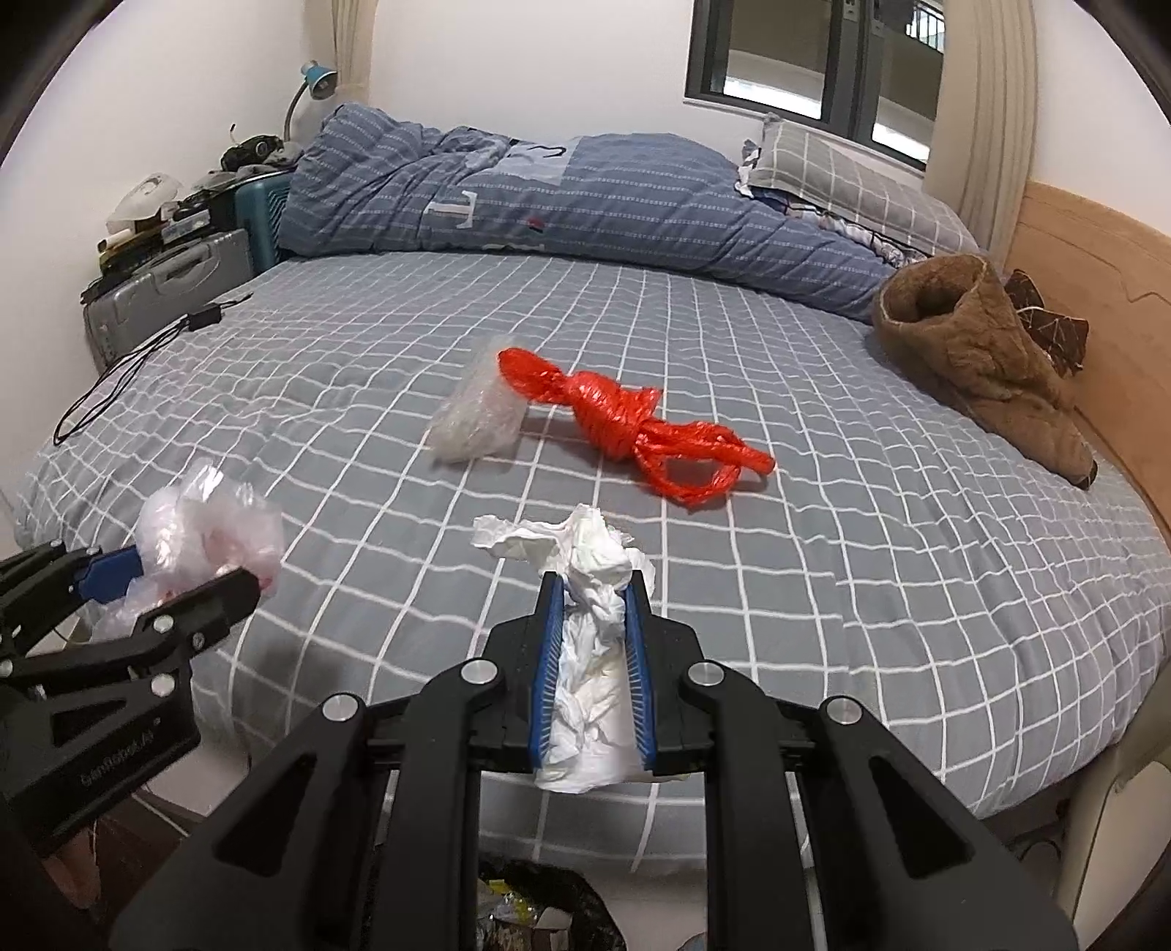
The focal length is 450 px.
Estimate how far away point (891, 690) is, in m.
0.209
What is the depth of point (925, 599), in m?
0.263
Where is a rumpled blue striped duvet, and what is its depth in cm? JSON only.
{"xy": [557, 198], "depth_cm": 78.8}
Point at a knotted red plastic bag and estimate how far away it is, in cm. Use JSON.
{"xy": [630, 432], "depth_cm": 32.1}
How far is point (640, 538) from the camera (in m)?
0.291
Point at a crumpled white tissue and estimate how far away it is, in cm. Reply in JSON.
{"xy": [586, 630], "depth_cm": 10.6}
